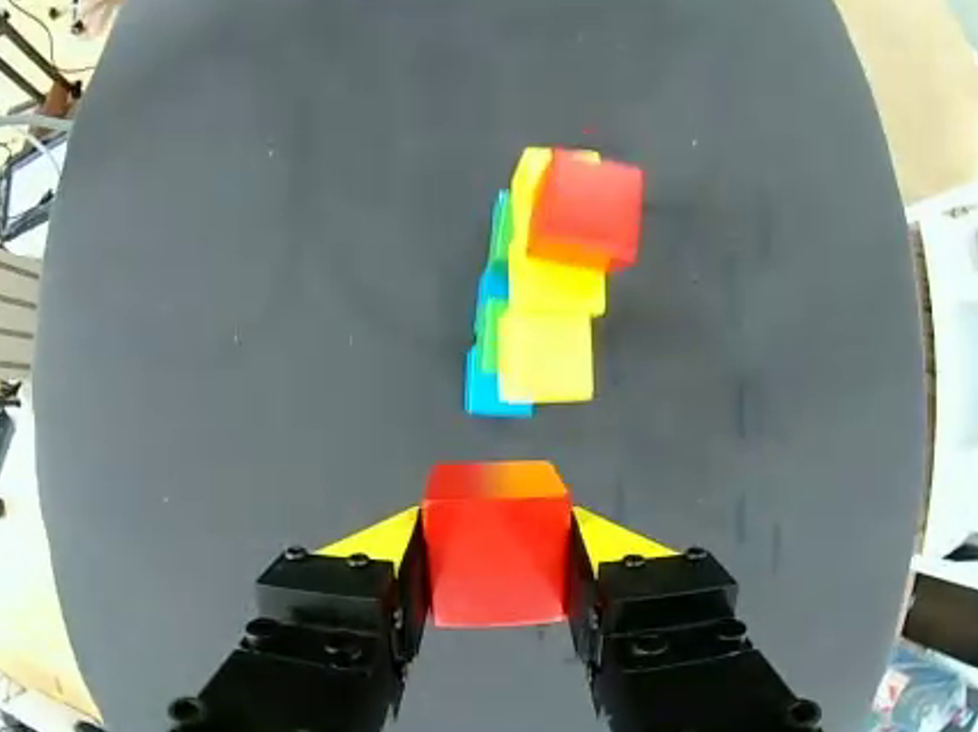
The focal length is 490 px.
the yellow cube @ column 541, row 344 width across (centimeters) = 3.1
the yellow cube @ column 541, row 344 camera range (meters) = 0.164
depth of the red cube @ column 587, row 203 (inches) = 5.5
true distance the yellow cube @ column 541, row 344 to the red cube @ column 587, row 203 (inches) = 2.0
